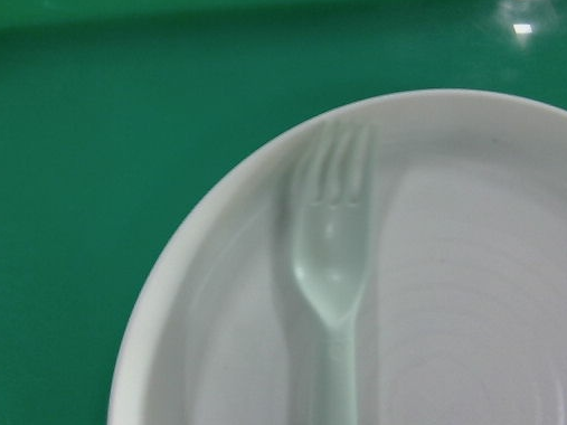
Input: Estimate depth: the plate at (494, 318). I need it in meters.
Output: From the lens, the plate at (494, 318) is about 0.153 meters away.
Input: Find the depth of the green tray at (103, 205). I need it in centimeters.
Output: Looking through the camera, the green tray at (103, 205) is about 16.3 centimeters away.
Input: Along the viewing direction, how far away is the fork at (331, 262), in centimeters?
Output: Relative to the camera, the fork at (331, 262) sits at a depth of 15.3 centimeters.
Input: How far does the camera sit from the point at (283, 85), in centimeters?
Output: The estimated depth of the point at (283, 85) from the camera is 16.6 centimeters.
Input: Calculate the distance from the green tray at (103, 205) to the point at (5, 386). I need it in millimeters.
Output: Going straight from the green tray at (103, 205) to the point at (5, 386) covers 61 millimeters.
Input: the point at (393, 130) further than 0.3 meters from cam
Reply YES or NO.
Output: NO.
